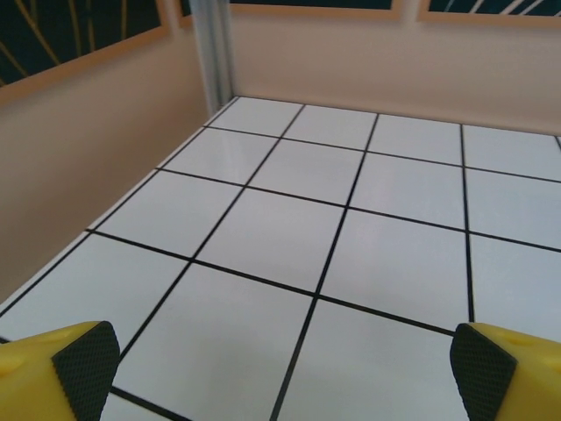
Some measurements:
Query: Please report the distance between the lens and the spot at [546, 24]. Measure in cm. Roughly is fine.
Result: 36 cm.
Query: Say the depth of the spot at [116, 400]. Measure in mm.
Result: 192 mm.
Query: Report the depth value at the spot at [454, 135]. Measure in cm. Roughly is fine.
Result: 40 cm.
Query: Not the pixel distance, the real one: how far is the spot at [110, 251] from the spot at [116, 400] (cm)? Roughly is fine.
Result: 12 cm.
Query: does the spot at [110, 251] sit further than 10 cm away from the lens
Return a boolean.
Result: True
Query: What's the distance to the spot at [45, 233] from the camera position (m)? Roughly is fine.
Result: 0.29 m.
